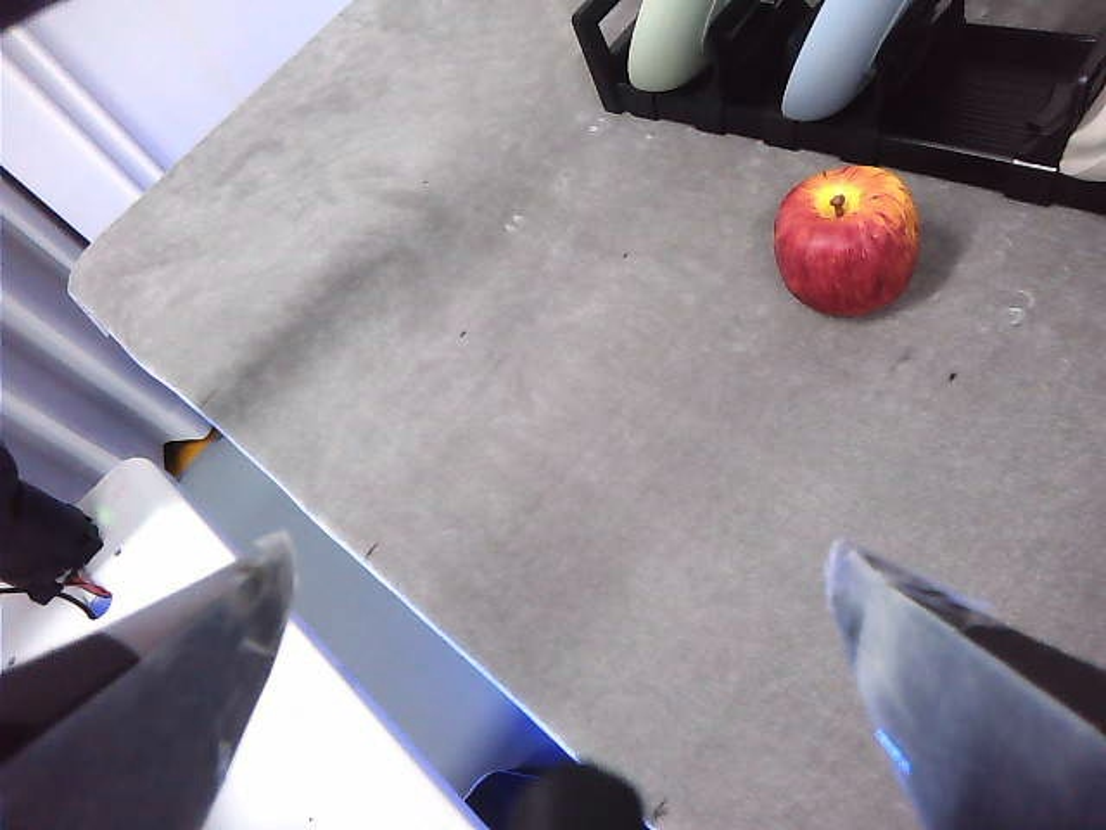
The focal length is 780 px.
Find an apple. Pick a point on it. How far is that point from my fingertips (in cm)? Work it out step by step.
Where the fingertips would meet: at (566, 562), depth ≈ 13.4 cm
Apple: at (847, 223), depth ≈ 38.1 cm
Ahead = object depth − fingertip depth = 38.1 − 13.4 = 24.7 cm
Right of the fingertips ≈ 13.7 cm
Down from the fingertips ≈ -11.8 cm
Distance = √(ahead² + right² + down²) = √(24.7² + 13.7² + (-11.8)²) = 30.6 cm
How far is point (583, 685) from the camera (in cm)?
37.2
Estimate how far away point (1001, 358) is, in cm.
38.5
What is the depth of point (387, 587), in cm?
44.1
